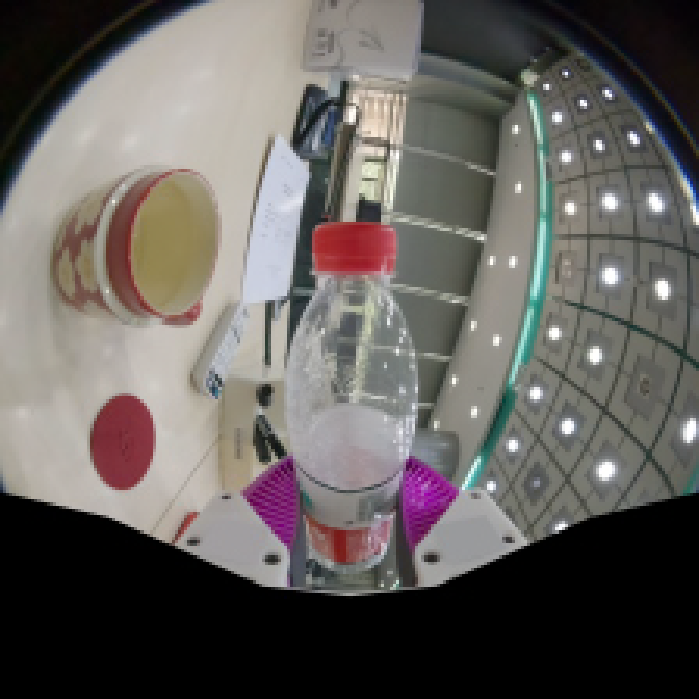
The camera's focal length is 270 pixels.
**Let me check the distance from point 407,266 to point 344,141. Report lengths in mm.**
3563

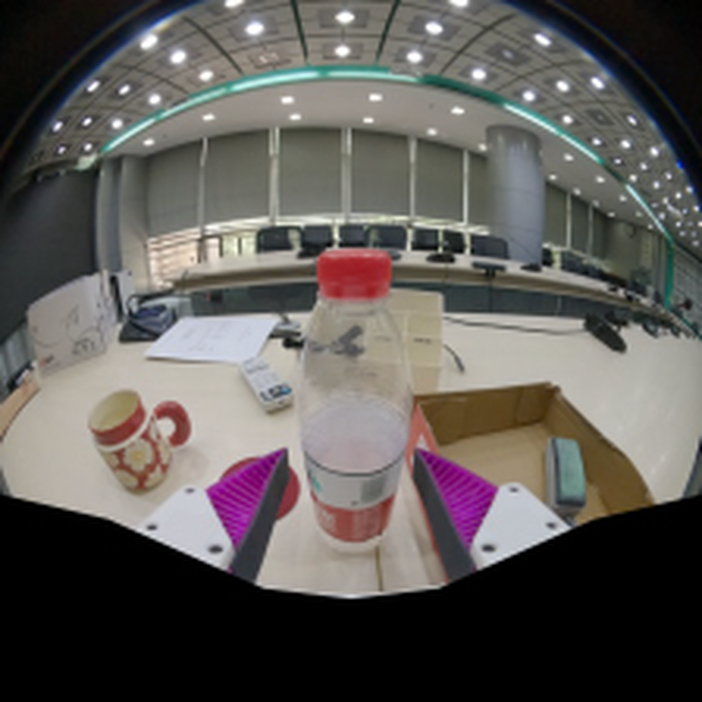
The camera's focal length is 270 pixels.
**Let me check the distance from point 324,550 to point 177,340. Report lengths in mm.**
558

